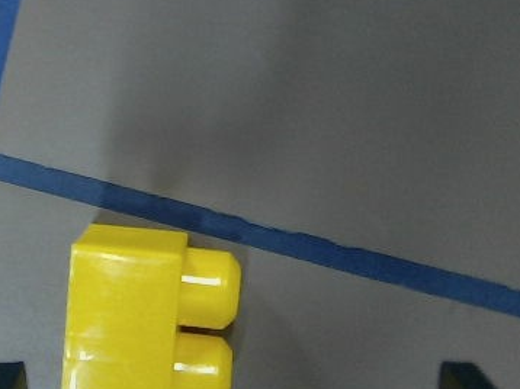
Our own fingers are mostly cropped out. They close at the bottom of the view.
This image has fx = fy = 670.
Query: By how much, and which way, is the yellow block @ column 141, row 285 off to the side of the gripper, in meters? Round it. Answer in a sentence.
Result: Seen from the wrist camera, the yellow block @ column 141, row 285 is offset from the fingertips by 0.03 m to the left.
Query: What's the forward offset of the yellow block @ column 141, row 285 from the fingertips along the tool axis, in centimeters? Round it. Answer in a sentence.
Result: The forward distance from the fingertips along the approach axis to the yellow block @ column 141, row 285 is 6 cm.
